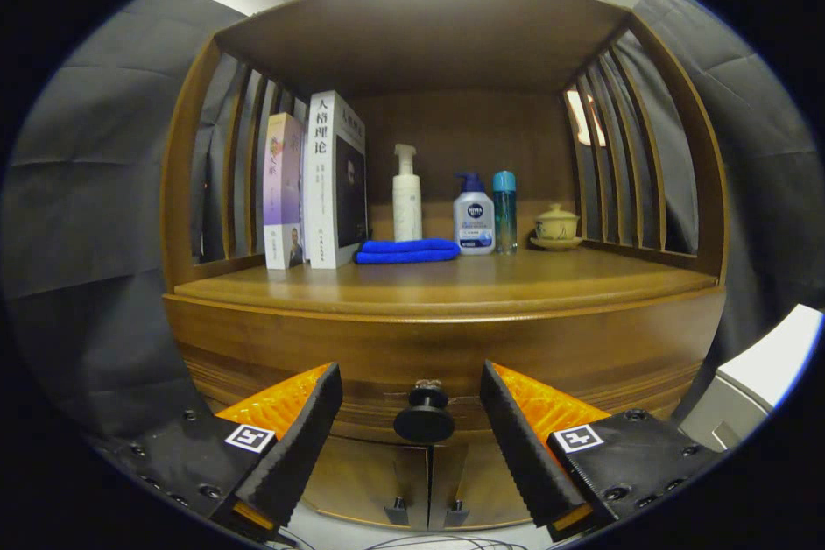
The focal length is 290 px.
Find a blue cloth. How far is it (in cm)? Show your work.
Pixel: (420, 250)
Edge pixels: (356, 253), (459, 250)
Apparent size = √((459 - 356)² + (253 - 250)²) = 103 px
Real size ≈ 13.2 cm
Distance from the camera = focal length × real size / apparent size = 290 × 13.2 / 103 = 37.2 cm
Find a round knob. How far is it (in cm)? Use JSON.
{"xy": [424, 421], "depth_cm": 13.3}
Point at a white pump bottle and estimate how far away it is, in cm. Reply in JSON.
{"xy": [405, 183], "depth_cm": 41.7}
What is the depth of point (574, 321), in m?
0.168
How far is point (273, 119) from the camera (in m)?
0.313
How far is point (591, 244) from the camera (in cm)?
43.6
